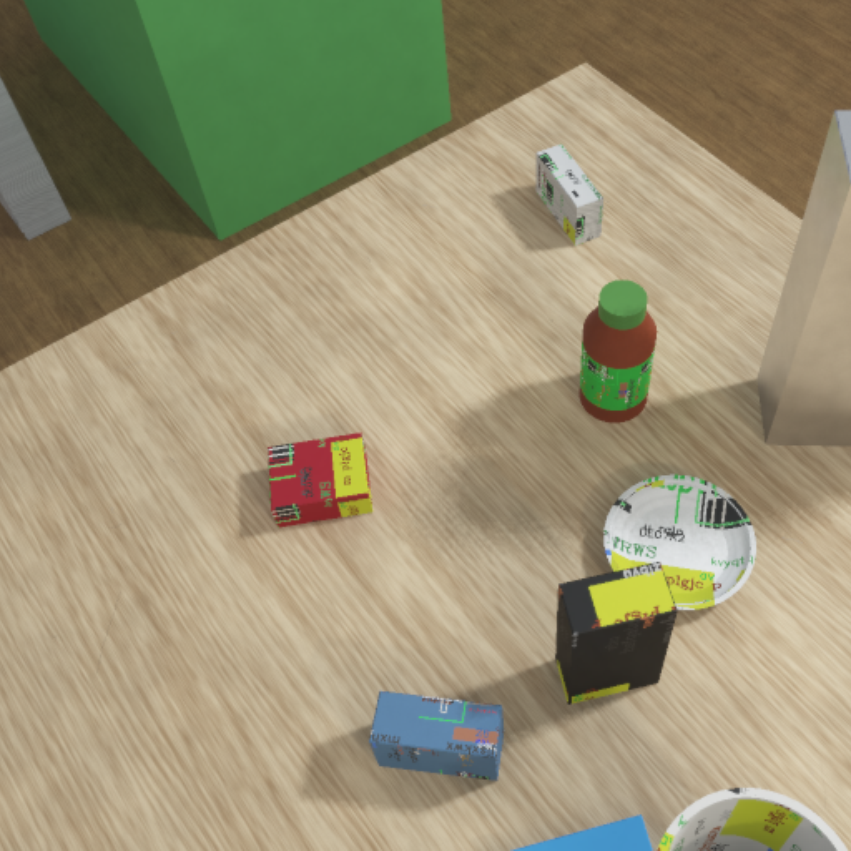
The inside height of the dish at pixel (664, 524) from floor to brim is 11 mm.
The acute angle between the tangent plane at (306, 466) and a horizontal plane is 0 degrees.
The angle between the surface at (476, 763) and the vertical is 0 degrees.
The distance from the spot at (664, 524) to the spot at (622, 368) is 103 mm.
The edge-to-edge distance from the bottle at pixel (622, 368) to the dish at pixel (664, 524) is 56 mm.
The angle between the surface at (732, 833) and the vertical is 3 degrees.
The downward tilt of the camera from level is 55 degrees.
